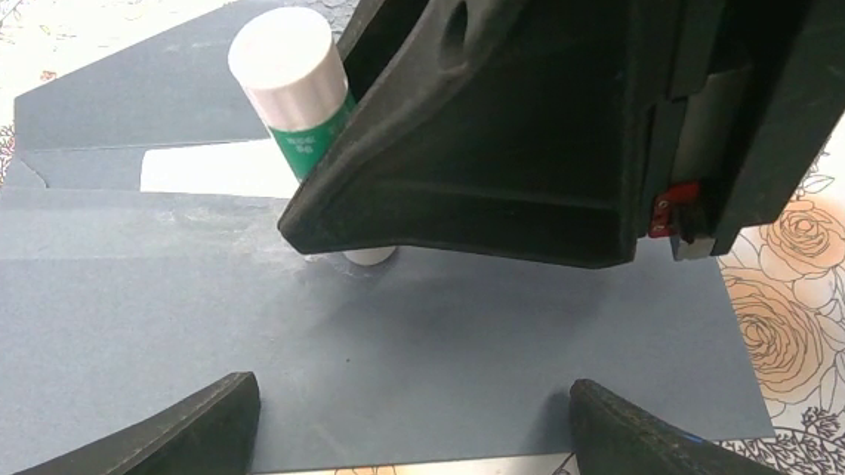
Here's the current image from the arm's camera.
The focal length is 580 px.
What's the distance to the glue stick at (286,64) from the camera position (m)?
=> It's roughly 0.105 m from the lens.
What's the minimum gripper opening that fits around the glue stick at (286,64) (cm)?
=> Around 1.9 cm across.
